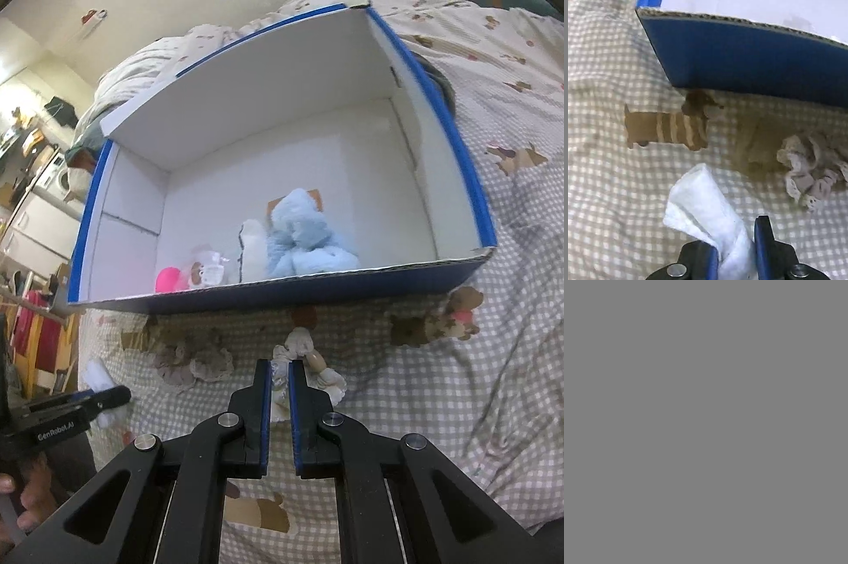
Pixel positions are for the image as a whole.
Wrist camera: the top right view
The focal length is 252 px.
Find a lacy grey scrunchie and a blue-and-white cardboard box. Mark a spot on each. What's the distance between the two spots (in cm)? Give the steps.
Lacy grey scrunchie: pixel (815, 171), depth ~ 17.1 cm
Blue-and-white cardboard box: pixel (781, 63), depth ~ 11.3 cm
Difference across the image ~ 6.4 cm
Depth difference = 17.1 - 11.3 = 5.8 cm
Distance = sqrt(difference across the image**2 + depth difference**2) = sqrt(6.4**2 + 5.8**2) = 8.6 cm
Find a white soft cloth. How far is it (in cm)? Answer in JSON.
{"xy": [702, 201], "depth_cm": 9.5}
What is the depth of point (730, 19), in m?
0.076
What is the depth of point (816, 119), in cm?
19.1
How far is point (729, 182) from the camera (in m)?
0.168
